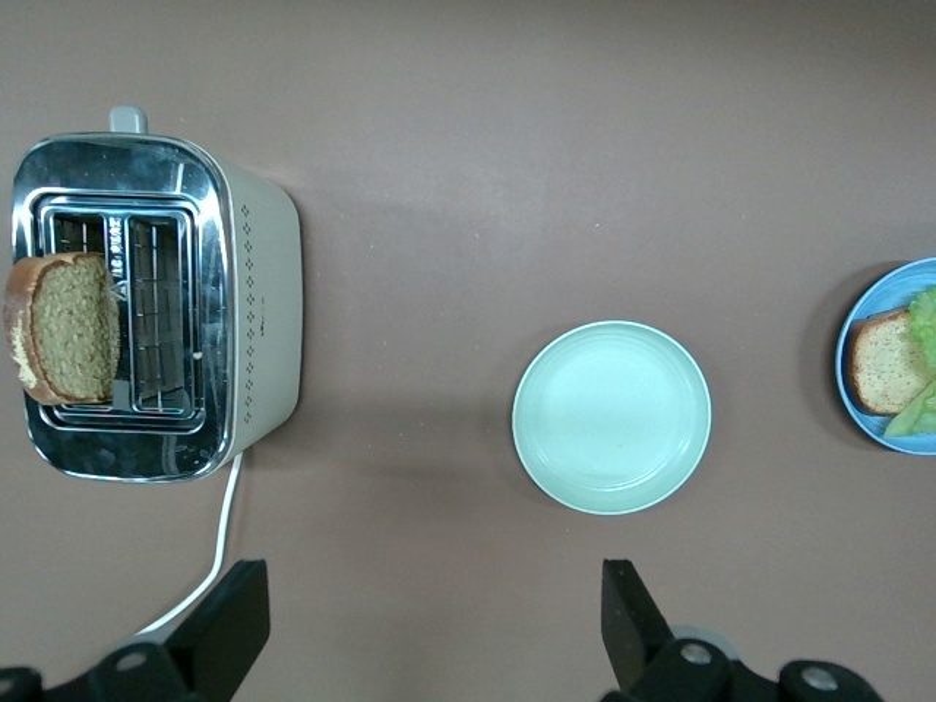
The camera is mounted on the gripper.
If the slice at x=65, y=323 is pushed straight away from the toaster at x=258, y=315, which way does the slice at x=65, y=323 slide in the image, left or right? left
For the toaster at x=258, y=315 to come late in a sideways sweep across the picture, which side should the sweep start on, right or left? right
